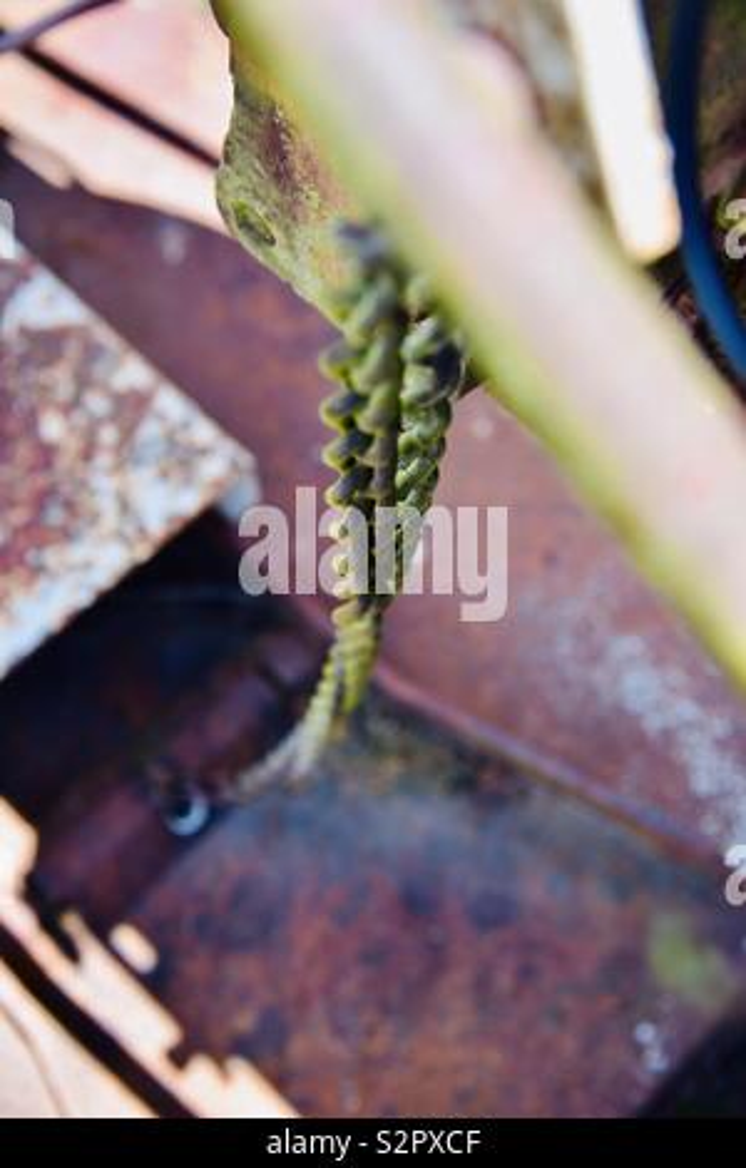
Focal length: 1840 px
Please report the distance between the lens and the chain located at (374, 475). 62.6 centimetres
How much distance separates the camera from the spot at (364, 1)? 47.8 centimetres
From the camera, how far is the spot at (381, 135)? 47.6 centimetres
